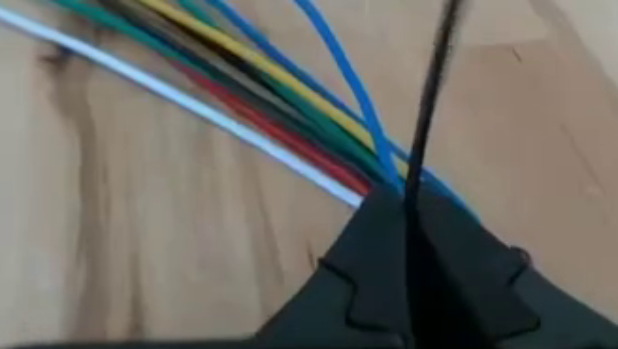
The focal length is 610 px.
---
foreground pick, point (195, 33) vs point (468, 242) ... point (468, 242)
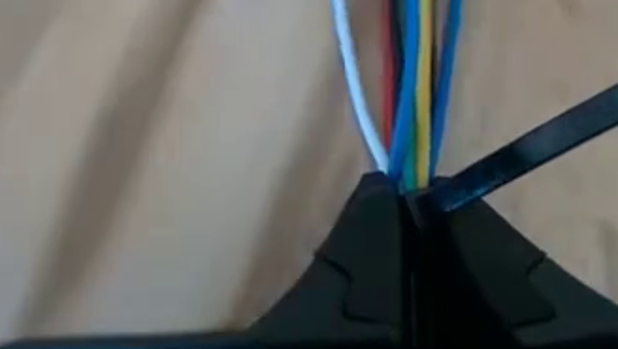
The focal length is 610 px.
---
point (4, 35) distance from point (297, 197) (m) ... 0.062
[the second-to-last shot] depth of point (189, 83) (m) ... 0.133
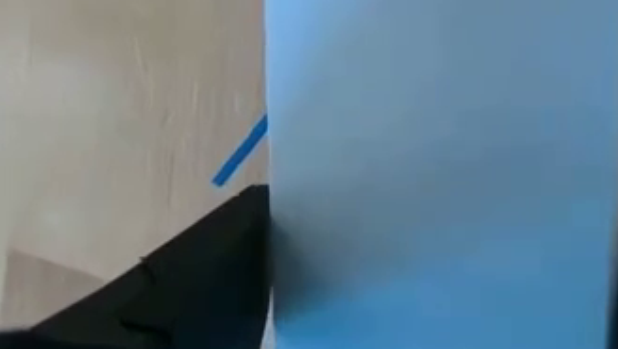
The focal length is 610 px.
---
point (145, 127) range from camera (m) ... 0.146
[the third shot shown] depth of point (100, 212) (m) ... 0.151
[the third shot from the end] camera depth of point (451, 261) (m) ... 0.077
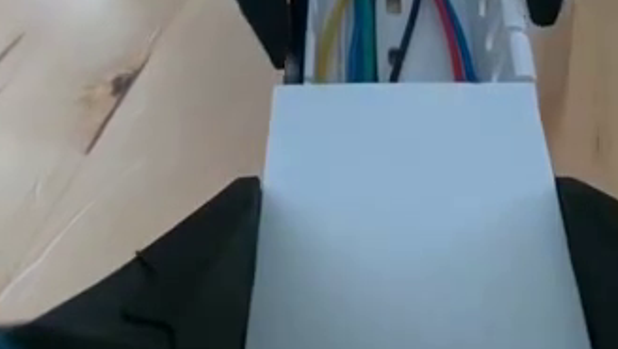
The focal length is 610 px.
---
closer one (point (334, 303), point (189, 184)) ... point (334, 303)
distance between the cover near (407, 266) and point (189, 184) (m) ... 0.091
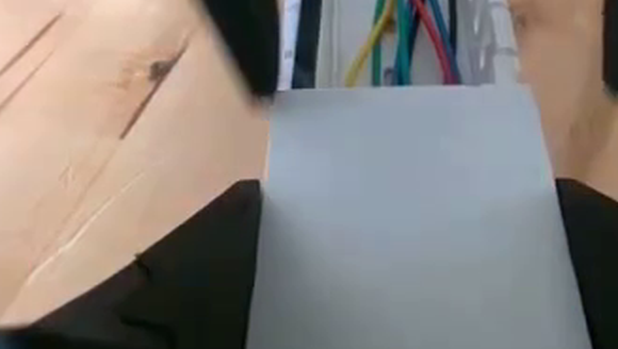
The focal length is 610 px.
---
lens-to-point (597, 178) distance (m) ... 0.153
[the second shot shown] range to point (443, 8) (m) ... 0.125
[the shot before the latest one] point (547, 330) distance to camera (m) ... 0.086
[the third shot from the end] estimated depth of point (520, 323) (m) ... 0.079
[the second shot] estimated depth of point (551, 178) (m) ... 0.117
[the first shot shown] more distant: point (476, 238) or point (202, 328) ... point (202, 328)
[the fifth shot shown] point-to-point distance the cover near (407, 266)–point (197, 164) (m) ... 0.094
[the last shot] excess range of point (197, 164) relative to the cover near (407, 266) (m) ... 0.081
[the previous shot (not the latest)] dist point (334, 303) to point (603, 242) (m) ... 0.040
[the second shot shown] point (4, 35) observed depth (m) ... 0.115
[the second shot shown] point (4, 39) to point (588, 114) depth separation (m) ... 0.036
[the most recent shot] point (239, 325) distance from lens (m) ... 0.087
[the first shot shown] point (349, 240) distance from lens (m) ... 0.081
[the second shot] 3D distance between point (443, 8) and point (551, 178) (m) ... 0.042
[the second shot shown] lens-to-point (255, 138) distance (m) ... 0.114
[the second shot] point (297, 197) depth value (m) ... 0.112
